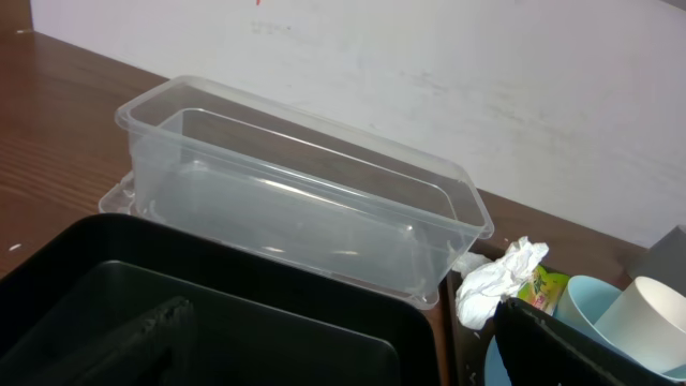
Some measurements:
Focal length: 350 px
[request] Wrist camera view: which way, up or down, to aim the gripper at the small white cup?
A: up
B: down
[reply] B
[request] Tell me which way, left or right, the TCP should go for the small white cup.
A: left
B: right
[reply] B
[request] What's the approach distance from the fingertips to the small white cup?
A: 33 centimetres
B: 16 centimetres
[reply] B
